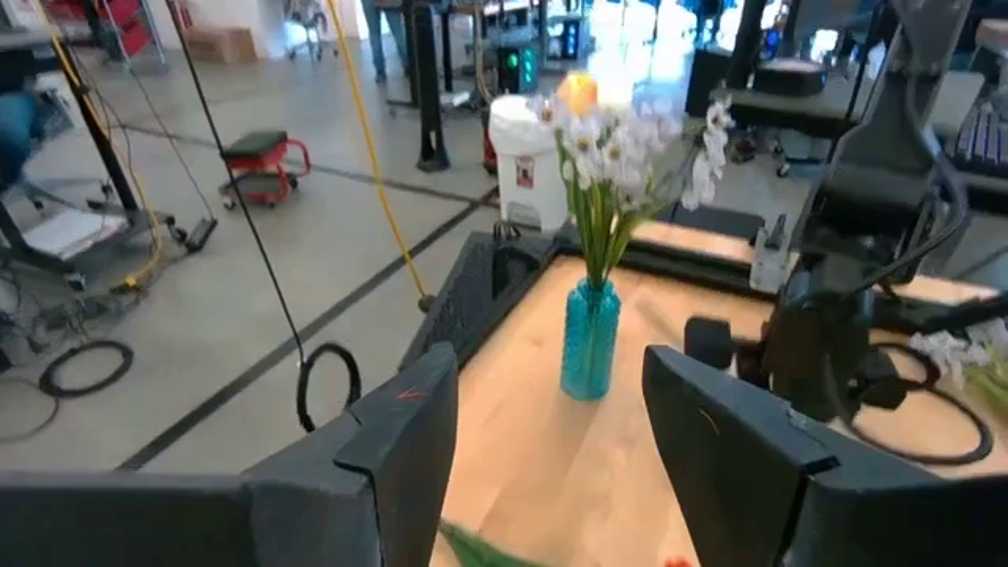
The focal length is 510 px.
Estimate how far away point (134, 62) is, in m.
5.042
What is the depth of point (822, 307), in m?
0.344
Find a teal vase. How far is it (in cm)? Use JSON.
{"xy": [592, 304], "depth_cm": 50.8}
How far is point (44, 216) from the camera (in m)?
2.748
